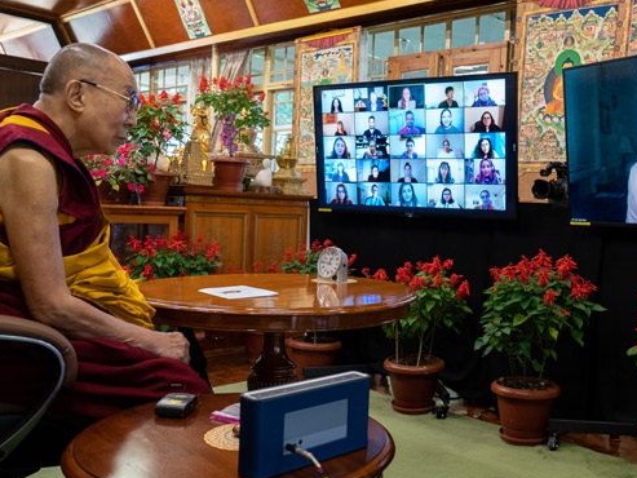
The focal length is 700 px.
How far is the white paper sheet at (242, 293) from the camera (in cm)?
235.4
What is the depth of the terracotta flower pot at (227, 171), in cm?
448.0
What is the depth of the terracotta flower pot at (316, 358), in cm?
437.5
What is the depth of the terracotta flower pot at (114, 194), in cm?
405.9
